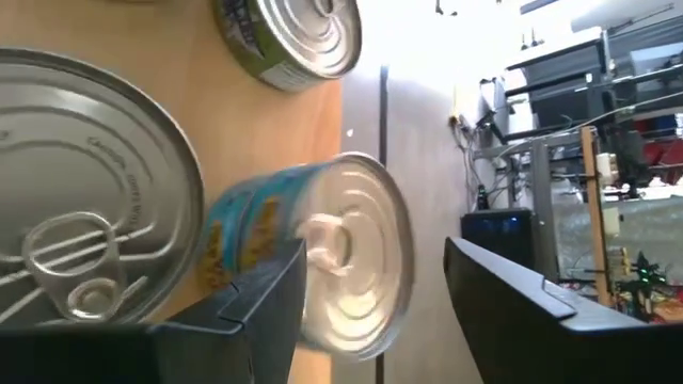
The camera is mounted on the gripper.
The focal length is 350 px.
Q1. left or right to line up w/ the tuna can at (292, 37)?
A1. left

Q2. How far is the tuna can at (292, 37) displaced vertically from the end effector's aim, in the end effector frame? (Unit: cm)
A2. 6.8 cm up

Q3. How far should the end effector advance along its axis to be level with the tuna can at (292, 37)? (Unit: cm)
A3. 9.5 cm

